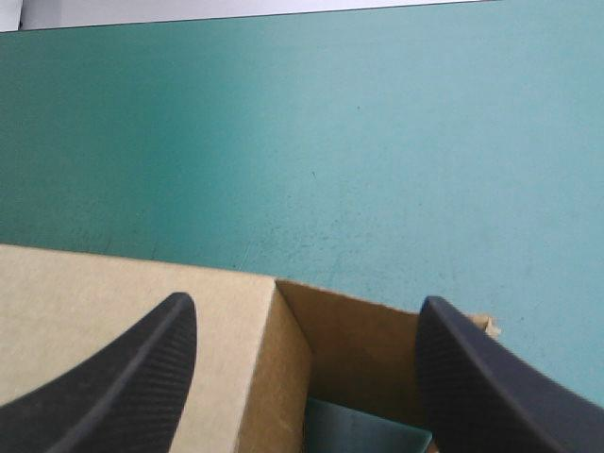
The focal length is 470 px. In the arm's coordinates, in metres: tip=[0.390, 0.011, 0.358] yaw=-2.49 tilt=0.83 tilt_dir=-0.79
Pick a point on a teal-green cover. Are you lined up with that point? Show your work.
Teal-green cover: pixel (393, 156)
Spot straight below the gripper: (345, 397)
Error right in the image ≈ 0.052 m
Error up in the image ≈ 0.220 m
Image right, in the arm's axes = (cos(yaw), sin(yaw)) = (cos(-2.49), sin(-2.49)) = (-0.795, -0.606)
Image up, in the arm's axes = (-sin(yaw), cos(yaw)) = (0.606, -0.795)
Move = error right × image right + error up × image up = 0.052 × (-0.795, -0.606) + 0.220 × (0.606, -0.795) = (0.092, -0.206) m
Target = tip + move = (0.390, 0.011) + (0.092, -0.206) = (0.482, -0.195) m
Length of the move = √(0.092² + (-0.206)²) = 0.226 m
Lined up (within 0.02 m)? 0.226 ≥ 0.02, so no
